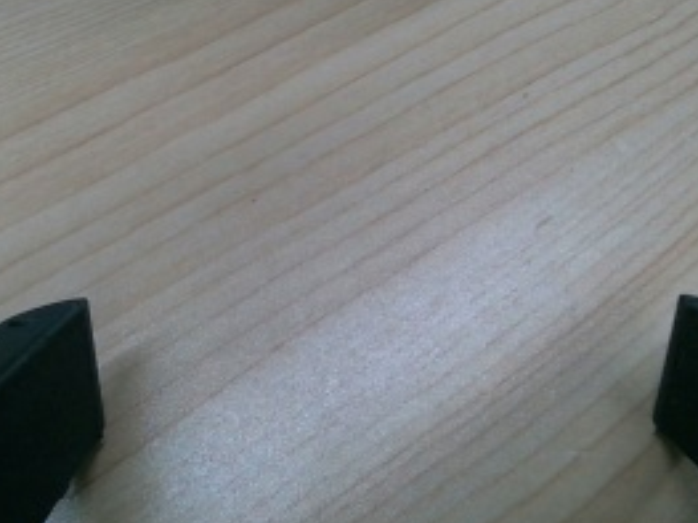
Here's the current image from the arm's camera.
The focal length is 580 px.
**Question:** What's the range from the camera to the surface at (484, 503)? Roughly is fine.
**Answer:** About 0.11 meters from the camera.

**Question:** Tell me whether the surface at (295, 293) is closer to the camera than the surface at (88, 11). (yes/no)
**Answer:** Yes

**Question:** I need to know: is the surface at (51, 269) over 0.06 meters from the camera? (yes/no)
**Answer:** Yes

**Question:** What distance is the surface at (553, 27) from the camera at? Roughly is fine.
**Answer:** Estimated at 0.17 meters.

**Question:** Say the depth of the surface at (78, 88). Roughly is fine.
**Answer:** Depth: 0.15 meters.

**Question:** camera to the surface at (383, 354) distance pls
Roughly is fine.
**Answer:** I'd estimate 0.12 meters.

